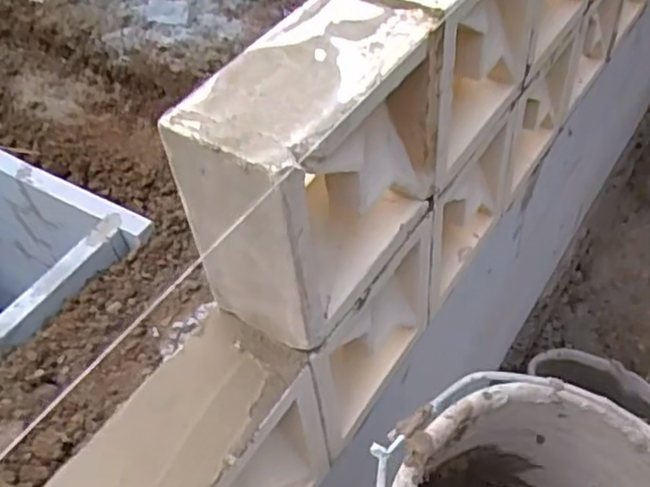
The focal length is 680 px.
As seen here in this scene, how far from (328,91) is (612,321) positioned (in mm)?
1313

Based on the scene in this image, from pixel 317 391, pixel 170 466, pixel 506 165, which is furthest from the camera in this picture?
pixel 506 165

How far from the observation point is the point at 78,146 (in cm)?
211.8

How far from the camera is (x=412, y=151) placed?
557 mm

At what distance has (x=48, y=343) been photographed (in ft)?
5.678

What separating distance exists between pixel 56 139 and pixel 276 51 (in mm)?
1878

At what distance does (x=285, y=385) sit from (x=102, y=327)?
1.393 meters

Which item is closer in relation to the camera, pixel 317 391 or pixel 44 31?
pixel 317 391

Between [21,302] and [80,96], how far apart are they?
2.565ft

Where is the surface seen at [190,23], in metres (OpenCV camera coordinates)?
(-0.435, -0.712, 2.174)

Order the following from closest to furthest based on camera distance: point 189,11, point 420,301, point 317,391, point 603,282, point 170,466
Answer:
1. point 170,466
2. point 317,391
3. point 420,301
4. point 603,282
5. point 189,11

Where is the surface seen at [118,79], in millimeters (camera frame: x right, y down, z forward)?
(-671, -533, 2182)

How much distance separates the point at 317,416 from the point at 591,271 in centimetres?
119.3

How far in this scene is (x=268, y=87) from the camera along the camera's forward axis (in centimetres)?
43.6

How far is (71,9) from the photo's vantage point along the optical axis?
2.215m

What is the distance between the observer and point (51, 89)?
7.375 feet

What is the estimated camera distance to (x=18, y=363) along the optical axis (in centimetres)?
169.8

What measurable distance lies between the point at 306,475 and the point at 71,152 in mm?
1745

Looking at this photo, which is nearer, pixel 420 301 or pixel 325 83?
pixel 325 83

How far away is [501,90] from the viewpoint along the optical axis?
66.3cm

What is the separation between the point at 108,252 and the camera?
1.892 m

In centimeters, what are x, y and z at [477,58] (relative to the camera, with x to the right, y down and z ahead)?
(13.1, -15.8, 57.9)

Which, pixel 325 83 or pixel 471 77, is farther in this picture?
pixel 471 77
